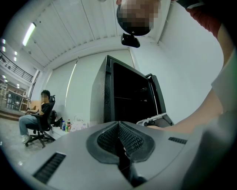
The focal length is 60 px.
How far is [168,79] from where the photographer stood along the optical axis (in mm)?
836

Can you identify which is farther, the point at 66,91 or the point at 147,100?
the point at 66,91

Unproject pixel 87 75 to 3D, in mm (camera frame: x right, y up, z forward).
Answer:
(-785, 490, 1310)

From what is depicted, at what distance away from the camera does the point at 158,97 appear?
1.140 feet

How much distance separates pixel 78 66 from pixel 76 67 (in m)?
0.10

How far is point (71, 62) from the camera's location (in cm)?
163.7

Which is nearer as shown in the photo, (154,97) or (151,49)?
(154,97)

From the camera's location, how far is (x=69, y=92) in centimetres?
126.0

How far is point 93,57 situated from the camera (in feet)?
4.96

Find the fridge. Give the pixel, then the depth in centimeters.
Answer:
(126, 92), 41.3 centimeters

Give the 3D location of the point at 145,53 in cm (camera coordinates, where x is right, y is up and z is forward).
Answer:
(64.3, 94.1, 104.4)

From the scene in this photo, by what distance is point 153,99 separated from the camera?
0.37 meters

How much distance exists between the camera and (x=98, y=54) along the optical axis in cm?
152.1

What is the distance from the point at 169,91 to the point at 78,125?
1.93 m

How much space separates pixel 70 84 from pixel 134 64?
1.83 m

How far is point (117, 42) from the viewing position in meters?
1.35

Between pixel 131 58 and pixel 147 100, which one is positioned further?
pixel 131 58

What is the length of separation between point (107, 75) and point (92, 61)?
171.0 centimetres
